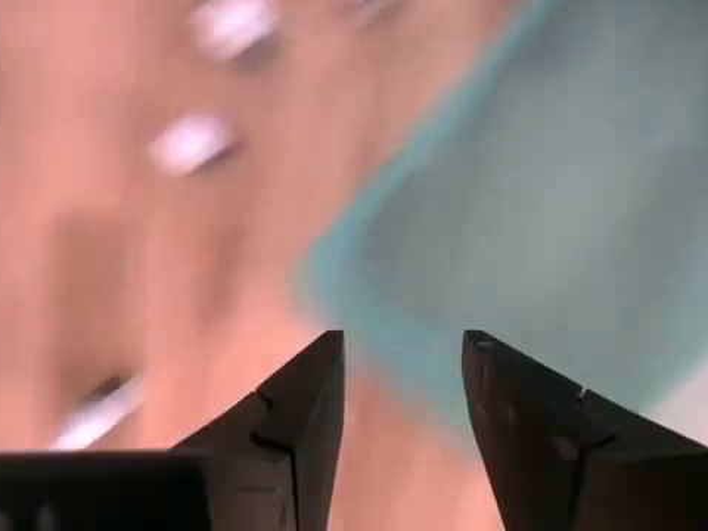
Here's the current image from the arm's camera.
Estimate the real-world distance between pixel (429, 269) and pixel (191, 278). Answer in centimeters. Use a full sentence.
From pixel (429, 269) to pixel (191, 278) it is 11.3cm.
Estimate the real-world distance between pixel (282, 338) and pixel (370, 382). Answer in centimeters. Use a full sentence.
From pixel (282, 338) to pixel (370, 382) it is 4.9cm.
Estimate the real-world distance between pixel (457, 130) and pixel (652, 295). Answer in centimeters. Use a full sentence.
From pixel (457, 130) to pixel (652, 295) it is 12.1cm.
Depth to pixel (370, 382), please. Answer in centimeters. Use a full sentence.
In camera coordinates, pixel (370, 382) has a depth of 23.7cm.
If I'm looking through this camera, how far away is pixel (429, 269)? Answer in centimeters. Use a full sentence.
From the lens, pixel (429, 269) is about 22.4cm away.
depth from camera for pixel (457, 130)
Answer in centimeters. Use a full sentence.
In camera coordinates, pixel (457, 130) has a depth of 21.2cm.
What distance is pixel (282, 338) from the camera at? Answer in centimeters. Use a full sentence.
Pixel (282, 338) sits 23.4cm from the camera.
